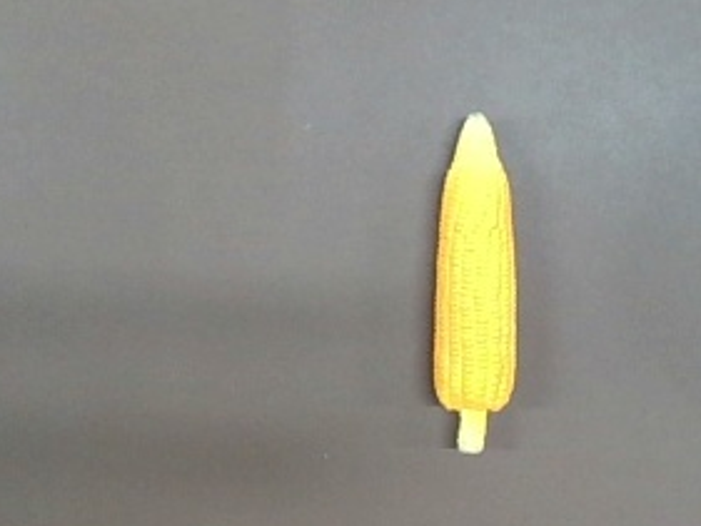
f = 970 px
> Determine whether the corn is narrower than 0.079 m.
yes
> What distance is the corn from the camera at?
0.578 m
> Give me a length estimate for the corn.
0.208 m
